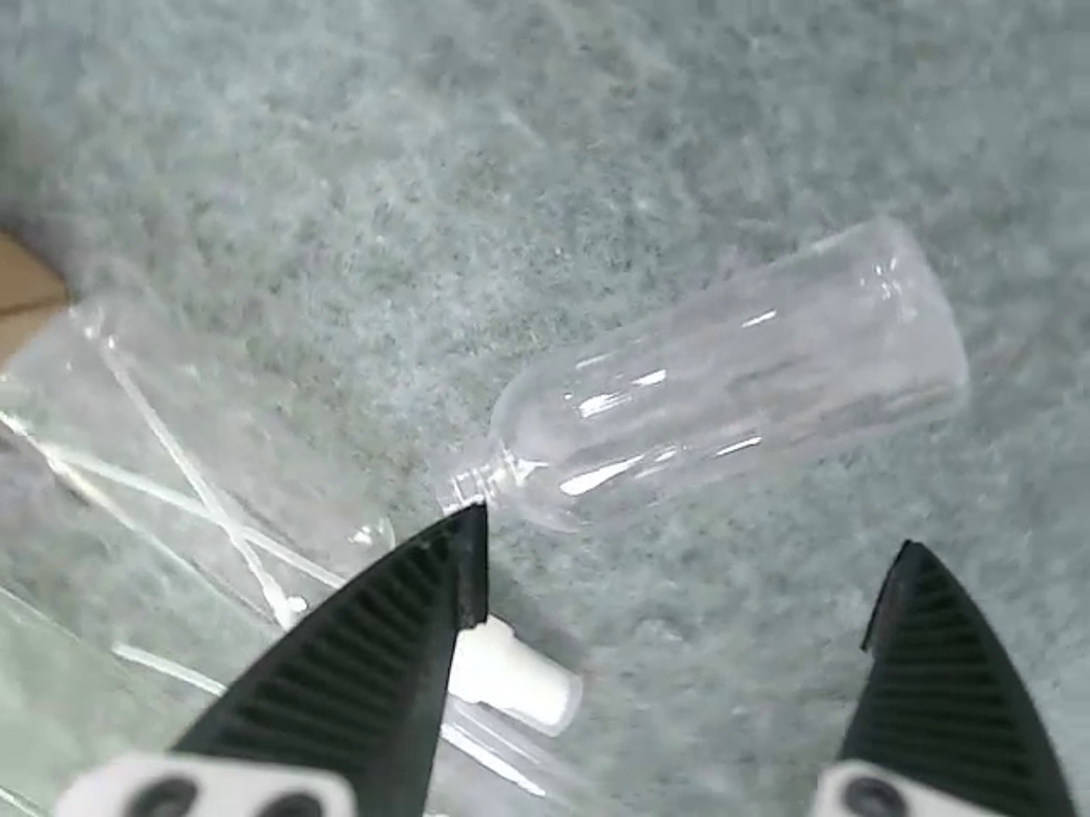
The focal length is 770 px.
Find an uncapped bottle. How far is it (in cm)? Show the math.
Location: (733, 400)
Edges: (451, 484), (948, 304)
Size in pixels = sqrt((948 - 451)**2 + (484 - 304)**2) = 529 px
Real size ~ 12.9 cm
Depth = focal length * real size / size in pixels = 770 * 12.9 / 529 = 18.8 cm
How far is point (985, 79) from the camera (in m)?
0.16
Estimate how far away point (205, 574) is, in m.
0.22
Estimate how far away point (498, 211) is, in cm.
18.3
